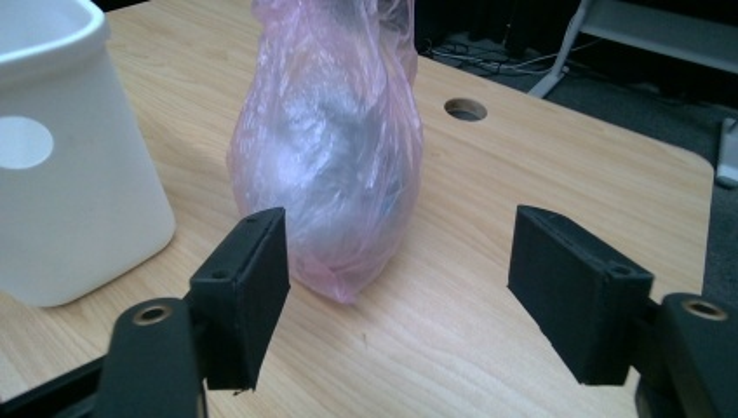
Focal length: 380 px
Would you say the spot at pixel <178, 324> or the tub near <65, 157> is farther from the camera?
the tub near <65, 157>
For the spot at pixel <214, 110> and the bag near <335, 147>, whose distance to the camera is larger?
the spot at pixel <214, 110>
Who's closer to the camera, the spot at pixel <416, 364> or the spot at pixel <53, 47>?
the spot at pixel <53, 47>
